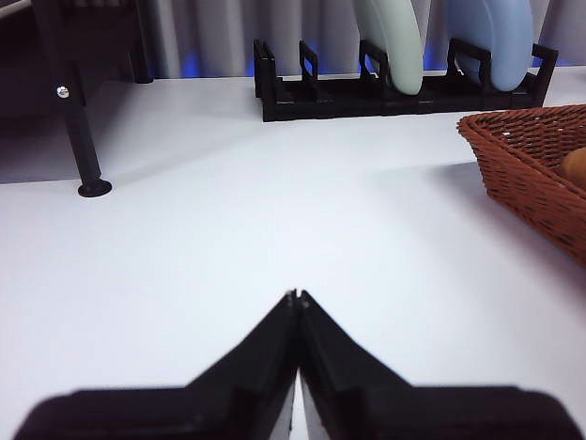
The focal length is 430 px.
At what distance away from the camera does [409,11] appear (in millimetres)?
492

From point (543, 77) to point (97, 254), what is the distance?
604 mm

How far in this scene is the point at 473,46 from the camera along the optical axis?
60.0 cm

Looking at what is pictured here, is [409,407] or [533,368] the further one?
[533,368]

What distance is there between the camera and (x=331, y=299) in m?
0.28

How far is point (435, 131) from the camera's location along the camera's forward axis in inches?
21.13

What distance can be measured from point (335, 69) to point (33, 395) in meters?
0.70

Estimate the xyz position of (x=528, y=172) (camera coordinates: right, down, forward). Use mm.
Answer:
(169, -34, 306)

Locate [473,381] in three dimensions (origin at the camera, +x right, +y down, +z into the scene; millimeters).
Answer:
(99, 88, 234)

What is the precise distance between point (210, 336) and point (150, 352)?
0.03 metres

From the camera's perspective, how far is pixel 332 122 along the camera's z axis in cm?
55.5

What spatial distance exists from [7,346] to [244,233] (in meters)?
0.17

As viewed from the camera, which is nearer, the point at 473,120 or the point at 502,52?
the point at 473,120

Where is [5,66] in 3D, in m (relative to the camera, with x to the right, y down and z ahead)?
(-0.222, -0.119, 0.331)

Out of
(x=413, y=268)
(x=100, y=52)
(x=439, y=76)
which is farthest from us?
(x=439, y=76)

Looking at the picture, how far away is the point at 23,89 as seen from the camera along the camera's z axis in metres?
0.34

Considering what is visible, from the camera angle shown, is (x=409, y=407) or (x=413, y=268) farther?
(x=413, y=268)

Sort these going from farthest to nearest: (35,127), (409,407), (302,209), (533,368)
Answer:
(35,127), (302,209), (533,368), (409,407)

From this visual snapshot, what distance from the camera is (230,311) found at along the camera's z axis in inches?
10.79

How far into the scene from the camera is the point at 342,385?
0.08m

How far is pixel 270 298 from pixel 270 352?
19.4 cm

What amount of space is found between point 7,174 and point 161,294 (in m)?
0.25

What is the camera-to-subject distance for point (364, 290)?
0.955 feet
